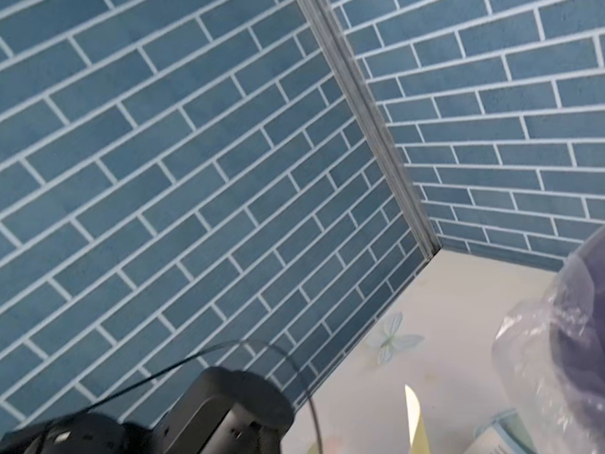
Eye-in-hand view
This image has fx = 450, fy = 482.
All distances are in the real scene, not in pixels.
Operator: Distance of the spot at (x=257, y=297) relative to the spot at (x=241, y=153)?
Robot: around 223 mm
Operator: The spot at (x=480, y=9) to the spot at (x=42, y=54), how far?
Robot: around 533 mm
Operator: What's the distance to the spot at (x=233, y=329) from the camera position?
Robot: around 773 mm
Operator: Determine the distance from the spot at (x=411, y=49) to the spot at (x=233, y=329).
Robot: around 502 mm
Operator: please estimate depth for the spot at (x=42, y=54)
Robot: around 625 mm
Operator: Work out whether the spot at (x=257, y=297) or the spot at (x=411, y=49) is the more distant one.
Robot: the spot at (x=257, y=297)
